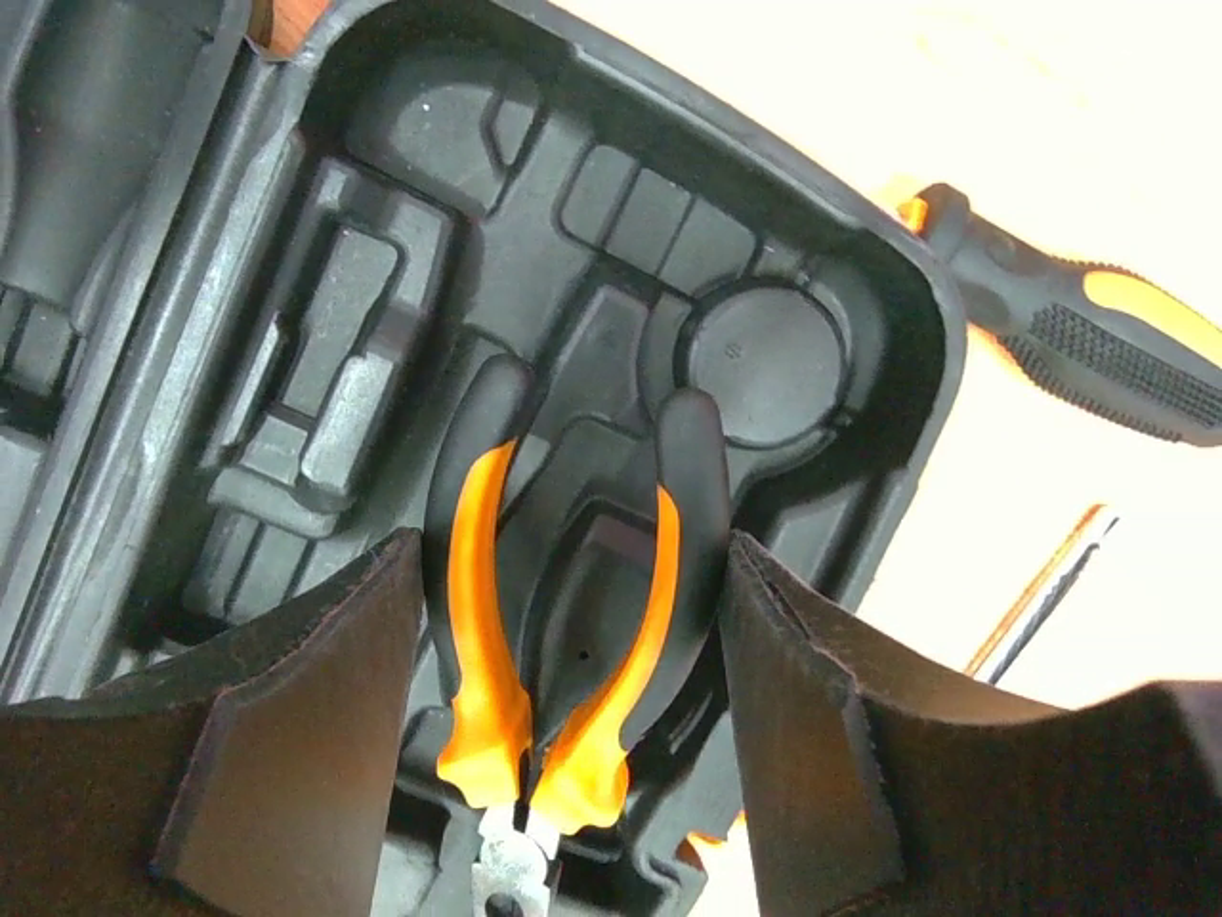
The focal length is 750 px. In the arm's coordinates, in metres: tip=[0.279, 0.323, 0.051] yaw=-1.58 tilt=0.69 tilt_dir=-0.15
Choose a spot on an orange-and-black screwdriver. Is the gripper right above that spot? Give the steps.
Orange-and-black screwdriver: at (1096, 335)
Where the gripper would land: (569, 535)
Error right in the image ~ 0.114 m
Error up in the image ~ 0.043 m
Image right, in the arm's axes = (cos(yaw), sin(yaw)) = (cos(-1.58), sin(-1.58)) = (-0.009, -1.000)
Image up, in the arm's axes = (-sin(yaw), cos(yaw)) = (1.000, -0.009)
Move = error right * image right + error up * image up = 0.114 * (-0.009, -1.000) + 0.043 * (1.000, -0.009) = (0.042, -0.114) m
New position = tip + move = (0.279, 0.323) + (0.042, -0.114) = (0.321, 0.209) m
Distance to move = sqrt(0.042**2 + (-0.114)**2) = 0.121 m
Lined up (within 0.02 m)? 0.121 >= 0.02, so no
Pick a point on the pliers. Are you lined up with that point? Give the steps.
Pliers: at (579, 793)
Where the gripper would land: (569, 535)
Error right in the image ~ 0.000 m
Error up in the image ~ -0.041 m
Image right, in the arm's axes = (cos(yaw), sin(yaw)) = (cos(-1.58), sin(-1.58)) = (-0.009, -1.000)
Image up, in the arm's axes = (-sin(yaw), cos(yaw)) = (1.000, -0.009)
Move = error right * image right + error up * image up = 0.000 * (-0.009, -1.000) + (-0.041) * (1.000, -0.009) = (-0.041, 0.000) m
New position = tip + move = (0.279, 0.323) + (-0.041, 0.000) = (0.238, 0.323) m
Distance to move = sqrt((-0.041)**2 + 0.000**2) = 0.041 m
Lined up (within 0.02 m)? 0.041 >= 0.02, so no
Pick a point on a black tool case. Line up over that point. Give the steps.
Black tool case: at (270, 262)
Where the gripper would land: (569, 535)
Error right in the image ~ -0.055 m
Error up in the image ~ 0.056 m
Image right, in the arm's axes = (cos(yaw), sin(yaw)) = (cos(-1.58), sin(-1.58)) = (-0.009, -1.000)
Image up, in the arm's axes = (-sin(yaw), cos(yaw)) = (1.000, -0.009)
Move = error right * image right + error up * image up = -0.055 * (-0.009, -1.000) + 0.056 * (1.000, -0.009) = (0.056, 0.054) m
New position = tip + move = (0.279, 0.323) + (0.056, 0.054) = (0.335, 0.377) m
Distance to move = sqrt(0.056**2 + 0.054**2) = 0.078 m
Already lined up (within 0.02 m)? 0.078 >= 0.02, so no
